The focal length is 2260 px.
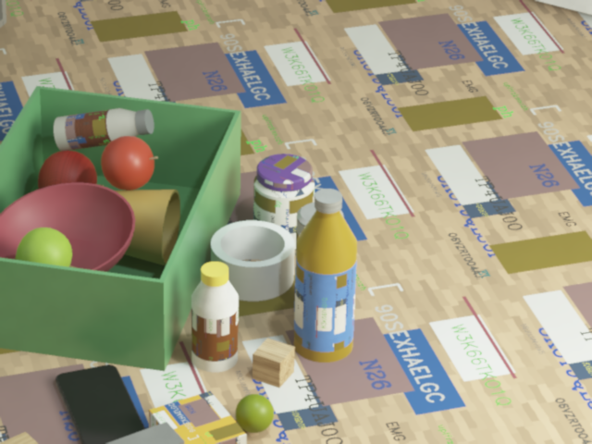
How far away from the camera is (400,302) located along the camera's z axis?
263.4 centimetres

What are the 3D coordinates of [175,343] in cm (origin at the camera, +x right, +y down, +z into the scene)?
(-13.6, 13.8, 254.9)

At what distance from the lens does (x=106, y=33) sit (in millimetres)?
3168

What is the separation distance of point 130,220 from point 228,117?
0.772 feet

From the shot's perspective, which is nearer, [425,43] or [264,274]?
[264,274]

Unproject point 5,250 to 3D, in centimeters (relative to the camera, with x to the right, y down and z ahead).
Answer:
(-33.6, 3.3, 260.6)

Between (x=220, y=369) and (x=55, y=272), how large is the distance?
0.214 m

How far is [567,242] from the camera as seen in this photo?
2.747 metres

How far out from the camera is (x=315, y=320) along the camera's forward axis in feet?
8.208

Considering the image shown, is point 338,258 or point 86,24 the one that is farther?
point 86,24

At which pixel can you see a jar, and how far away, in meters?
[282,190], 2.665 meters

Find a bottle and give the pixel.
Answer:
(215, 320)

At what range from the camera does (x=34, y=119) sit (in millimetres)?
2790

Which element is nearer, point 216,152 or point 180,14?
point 216,152

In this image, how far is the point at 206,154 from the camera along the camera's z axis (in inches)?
110.12

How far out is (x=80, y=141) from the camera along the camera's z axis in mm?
2741

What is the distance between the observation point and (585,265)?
2707 millimetres

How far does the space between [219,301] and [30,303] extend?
8.38 inches

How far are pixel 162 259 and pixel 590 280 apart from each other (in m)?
0.509
